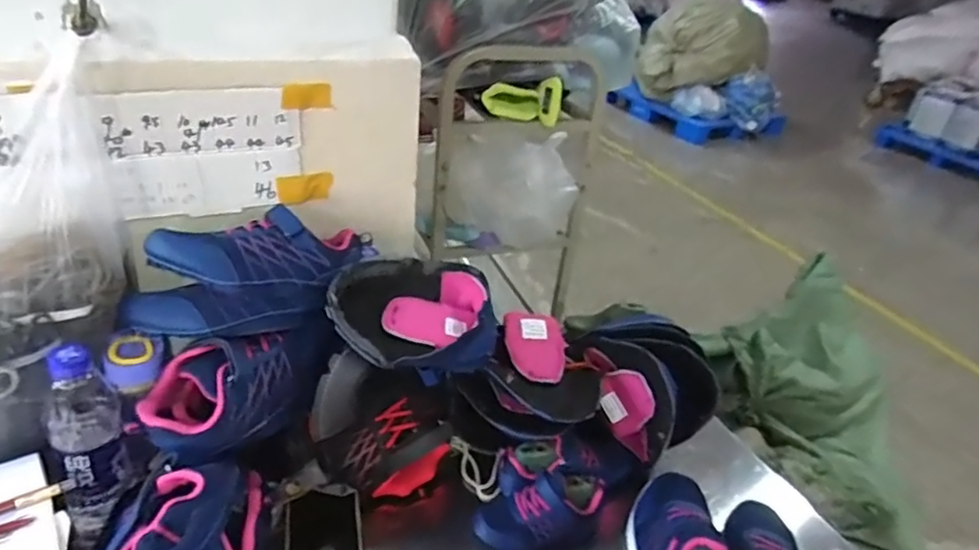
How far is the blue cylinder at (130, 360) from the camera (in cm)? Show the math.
Opposite edges: (102, 361), (163, 361)
Real size: about 6.3 cm
Size in pixels = 163 - 102 = 61 px
Focal length: about 610 px
Depth = focal length * real size / size in pixels = 610 * 6.3 / 61 = 63.0 cm
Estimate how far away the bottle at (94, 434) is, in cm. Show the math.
Opposite edges: (57, 347), (93, 547)
Real size: about 20.2 cm
Size in pixels = sqrt((93 - 57)^2 + (547 - 347)^2) = 203 px
Depth = focal length * real size / size in pixels = 610 * 20.2 / 203 = 60.7 cm
